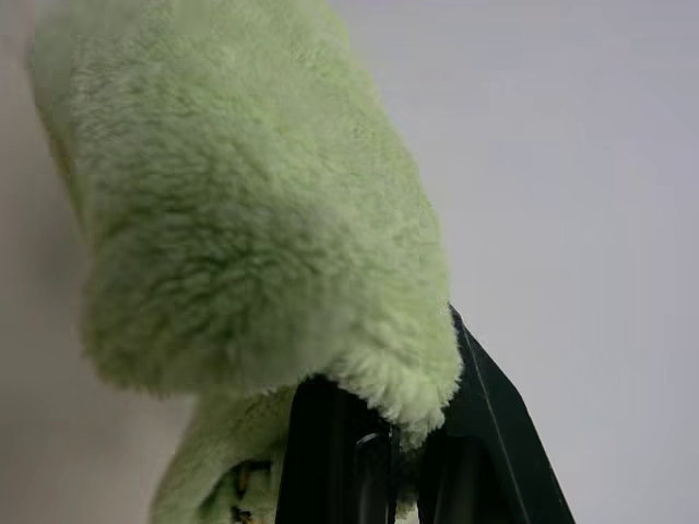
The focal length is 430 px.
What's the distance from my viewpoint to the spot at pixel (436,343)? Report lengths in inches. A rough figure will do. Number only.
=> 3
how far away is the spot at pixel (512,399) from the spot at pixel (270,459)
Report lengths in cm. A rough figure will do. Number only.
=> 5
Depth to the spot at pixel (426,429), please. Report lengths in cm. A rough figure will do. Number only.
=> 6
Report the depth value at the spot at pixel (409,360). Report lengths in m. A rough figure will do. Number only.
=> 0.06
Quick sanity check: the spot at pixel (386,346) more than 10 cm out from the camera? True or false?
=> False.
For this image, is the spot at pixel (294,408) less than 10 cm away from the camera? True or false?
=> True.
